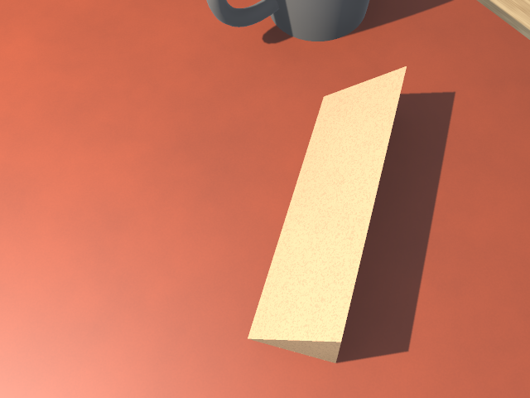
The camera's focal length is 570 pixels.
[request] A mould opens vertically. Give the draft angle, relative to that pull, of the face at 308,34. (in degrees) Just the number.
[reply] 7
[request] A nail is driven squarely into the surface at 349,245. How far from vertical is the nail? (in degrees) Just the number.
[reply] 43
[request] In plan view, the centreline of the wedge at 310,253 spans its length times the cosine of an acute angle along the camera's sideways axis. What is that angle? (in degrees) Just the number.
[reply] 73
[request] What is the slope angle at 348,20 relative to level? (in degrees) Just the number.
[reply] 84
